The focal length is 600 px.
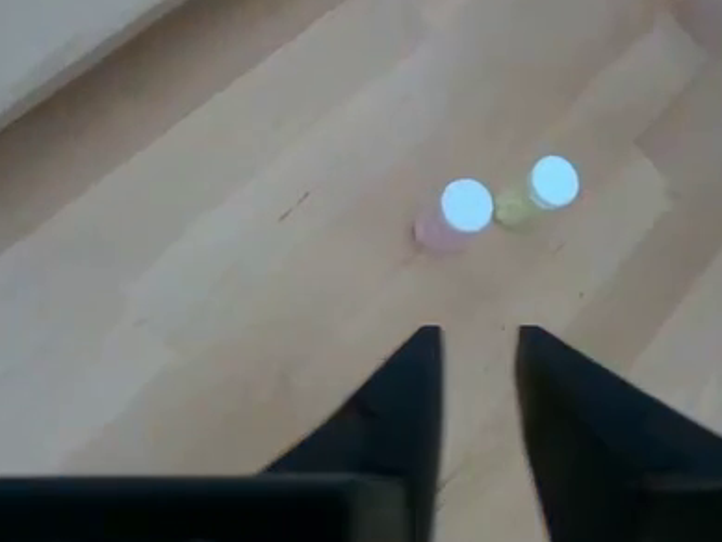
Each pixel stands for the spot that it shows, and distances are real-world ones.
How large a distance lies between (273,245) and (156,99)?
10.1cm

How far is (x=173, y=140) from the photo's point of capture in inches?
13.03

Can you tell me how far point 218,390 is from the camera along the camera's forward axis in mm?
317

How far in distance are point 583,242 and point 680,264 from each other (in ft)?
0.241

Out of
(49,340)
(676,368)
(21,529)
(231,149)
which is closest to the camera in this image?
(21,529)

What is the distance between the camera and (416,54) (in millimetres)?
364

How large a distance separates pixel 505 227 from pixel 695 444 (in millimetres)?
307

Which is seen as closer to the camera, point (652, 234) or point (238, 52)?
point (238, 52)

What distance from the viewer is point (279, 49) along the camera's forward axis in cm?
34.8

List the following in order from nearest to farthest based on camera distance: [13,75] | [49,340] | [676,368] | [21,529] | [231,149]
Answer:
[21,529] < [13,75] < [49,340] < [231,149] < [676,368]

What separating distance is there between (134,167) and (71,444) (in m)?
0.140

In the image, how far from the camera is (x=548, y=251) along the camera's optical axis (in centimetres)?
36.2

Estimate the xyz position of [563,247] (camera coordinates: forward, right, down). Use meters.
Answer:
(0.365, 0.127, -0.015)

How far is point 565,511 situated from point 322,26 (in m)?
0.333

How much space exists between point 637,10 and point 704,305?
0.697 ft

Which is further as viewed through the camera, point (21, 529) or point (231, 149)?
point (231, 149)

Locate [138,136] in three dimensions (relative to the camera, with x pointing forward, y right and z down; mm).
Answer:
(328, -117, -72)

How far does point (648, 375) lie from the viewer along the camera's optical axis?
36.3cm

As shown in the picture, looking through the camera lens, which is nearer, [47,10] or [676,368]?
[47,10]

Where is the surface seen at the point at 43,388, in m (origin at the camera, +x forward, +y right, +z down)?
(0.303, -0.150, 0.056)

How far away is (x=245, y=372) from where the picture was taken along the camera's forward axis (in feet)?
1.052

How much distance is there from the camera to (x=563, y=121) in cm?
37.7

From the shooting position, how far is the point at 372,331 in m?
0.336
